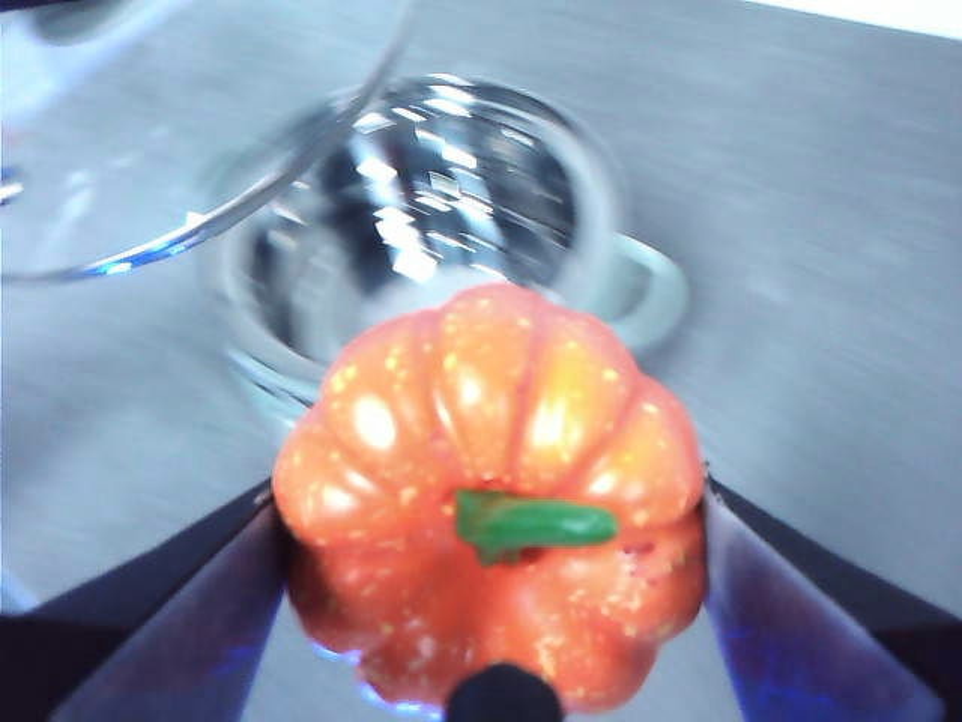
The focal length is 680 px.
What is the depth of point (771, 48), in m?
0.638
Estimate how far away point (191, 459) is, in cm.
47.2
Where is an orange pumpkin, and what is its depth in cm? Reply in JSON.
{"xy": [490, 512], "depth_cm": 10.9}
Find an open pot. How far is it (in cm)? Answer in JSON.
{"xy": [435, 194], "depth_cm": 48.6}
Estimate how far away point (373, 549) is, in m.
0.117
